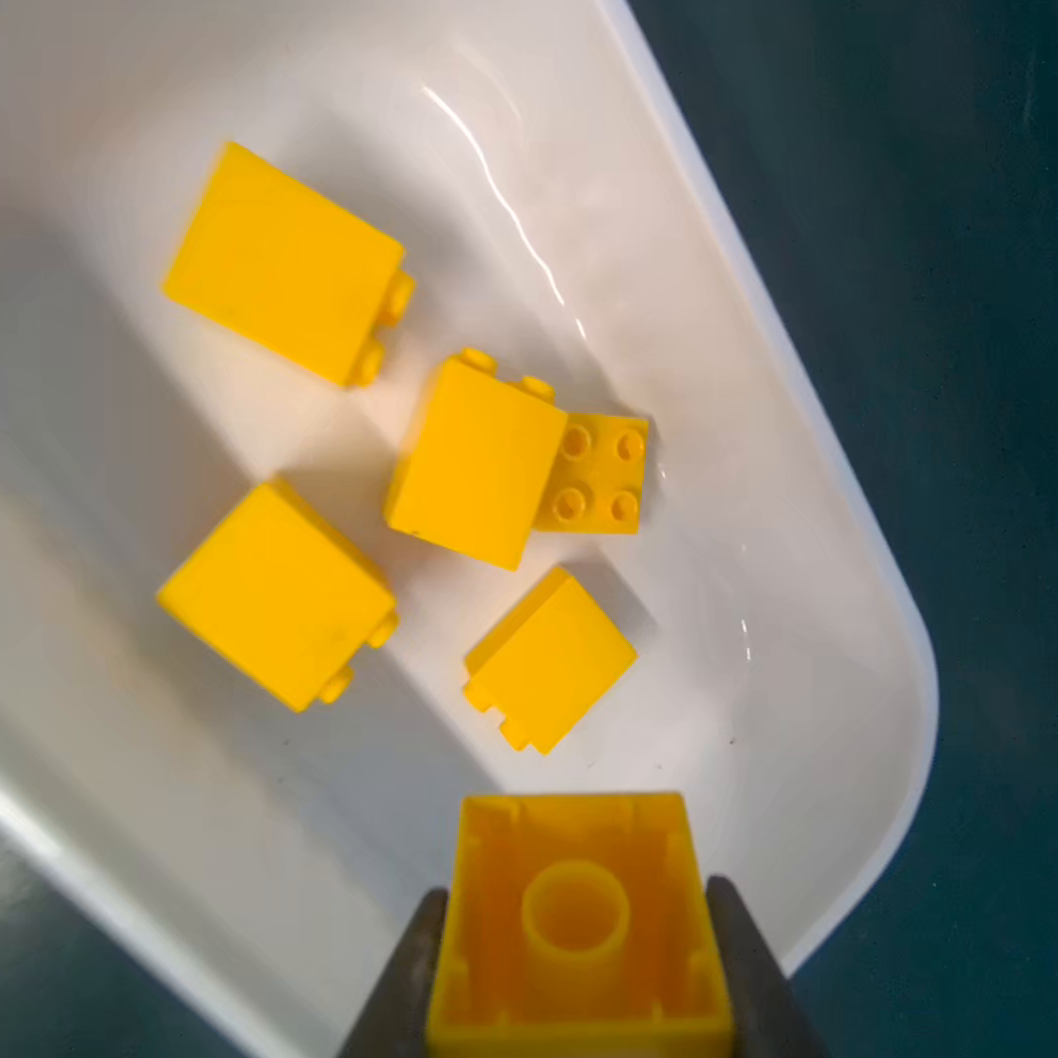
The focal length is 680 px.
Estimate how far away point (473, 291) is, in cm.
18.0
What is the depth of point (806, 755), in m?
0.200
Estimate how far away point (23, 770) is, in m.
0.111
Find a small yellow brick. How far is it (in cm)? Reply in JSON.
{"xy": [277, 594], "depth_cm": 14.5}
